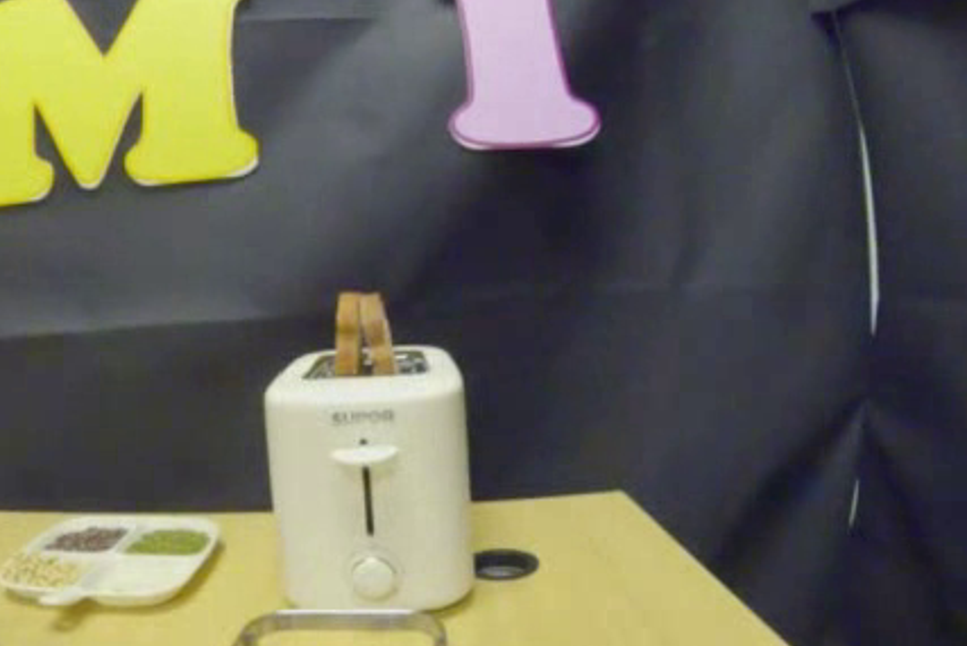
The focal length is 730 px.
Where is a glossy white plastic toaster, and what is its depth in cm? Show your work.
Position in the image: (363, 427)
Edge pixels: (271, 487), (468, 474)
Apparent size = √((468 - 271)² + (487 - 474)²) = 197 px
Physical size ≈ 11.8 cm
Depth = focal length × physical size / apparent size = 730 × 11.8 / 197 = 43.7 cm
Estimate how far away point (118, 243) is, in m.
0.737
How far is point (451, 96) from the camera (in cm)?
74.1
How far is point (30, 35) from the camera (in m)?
0.696
